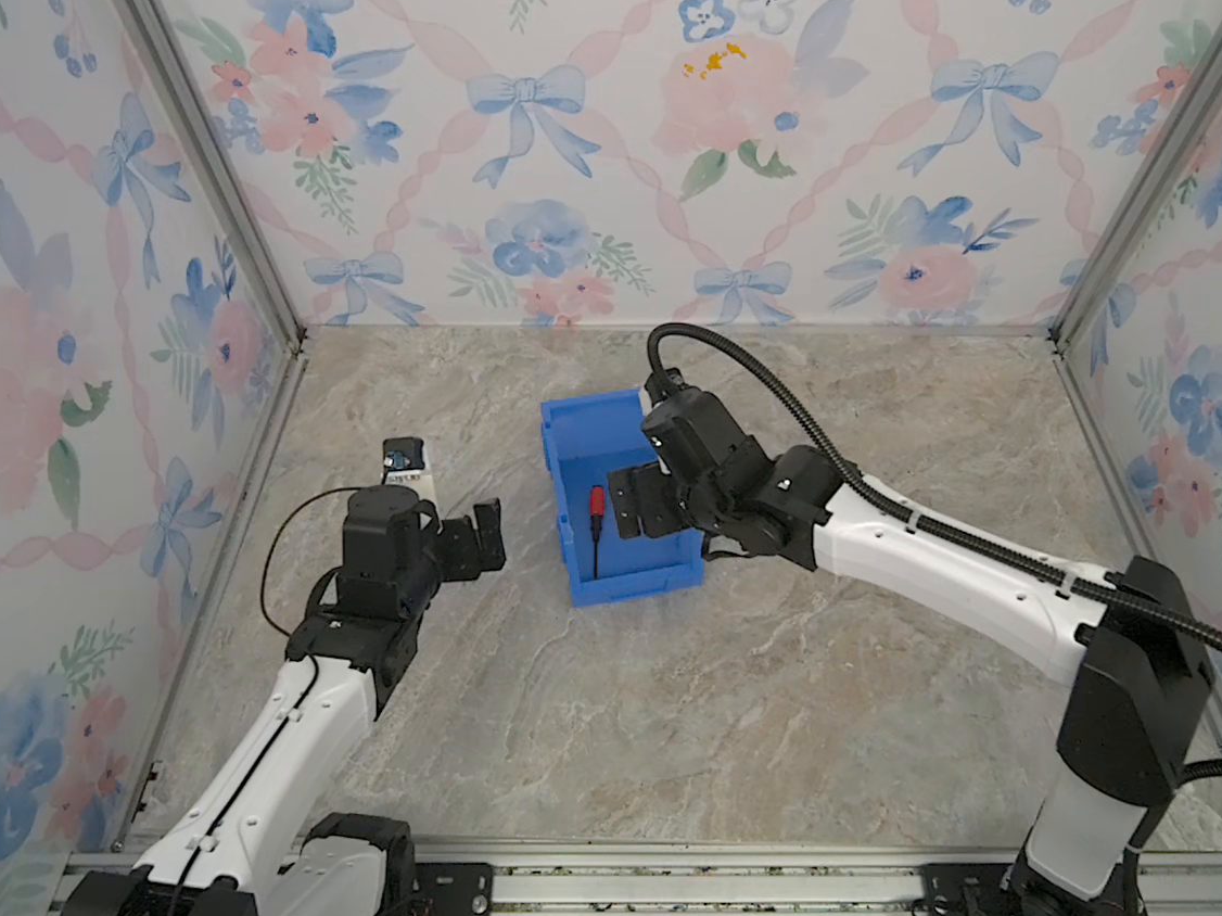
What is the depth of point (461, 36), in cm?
92.6
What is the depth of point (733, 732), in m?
0.86
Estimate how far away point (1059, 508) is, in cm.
102.9
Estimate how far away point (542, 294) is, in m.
1.21
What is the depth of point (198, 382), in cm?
101.8
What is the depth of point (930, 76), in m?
0.96
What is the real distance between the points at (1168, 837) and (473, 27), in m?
1.11
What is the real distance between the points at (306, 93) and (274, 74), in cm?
3.9
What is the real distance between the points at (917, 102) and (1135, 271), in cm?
40.4
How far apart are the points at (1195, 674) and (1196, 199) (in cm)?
74.2
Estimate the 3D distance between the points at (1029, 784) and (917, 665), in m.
0.15
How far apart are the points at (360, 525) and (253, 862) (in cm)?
24.3
